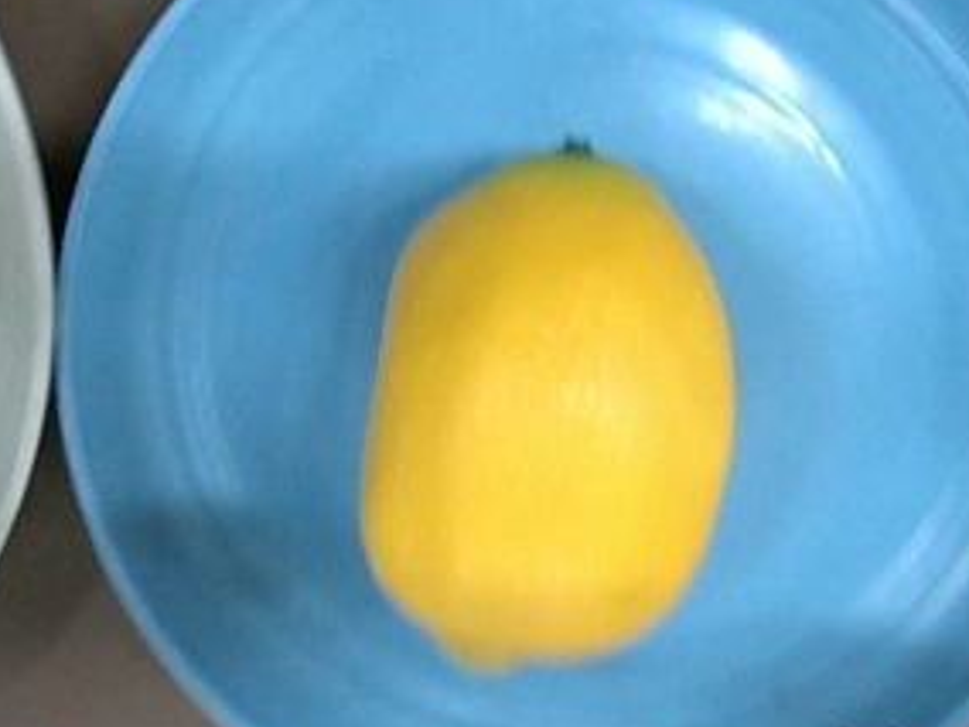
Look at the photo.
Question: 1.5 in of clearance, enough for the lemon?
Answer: No

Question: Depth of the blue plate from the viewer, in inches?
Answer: 9.6 in

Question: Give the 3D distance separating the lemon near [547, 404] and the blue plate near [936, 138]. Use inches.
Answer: 3.7 in

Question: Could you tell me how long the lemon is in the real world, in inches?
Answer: 3.3 in

